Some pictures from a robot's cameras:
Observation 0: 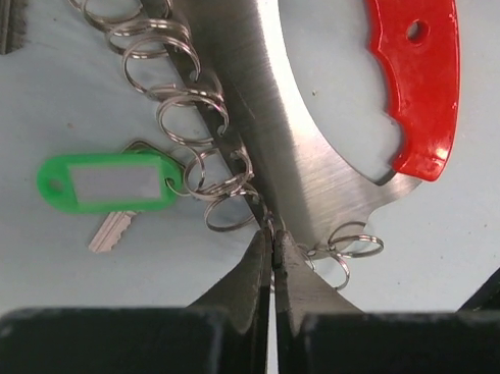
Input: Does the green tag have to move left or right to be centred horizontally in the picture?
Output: Right.
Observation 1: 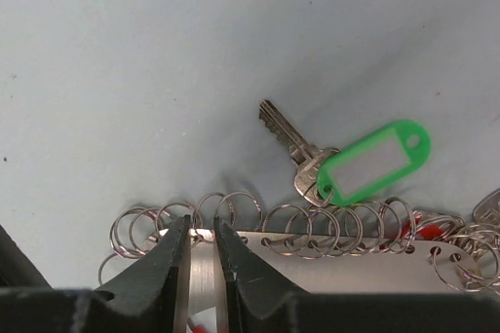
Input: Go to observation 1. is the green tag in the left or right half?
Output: Right.
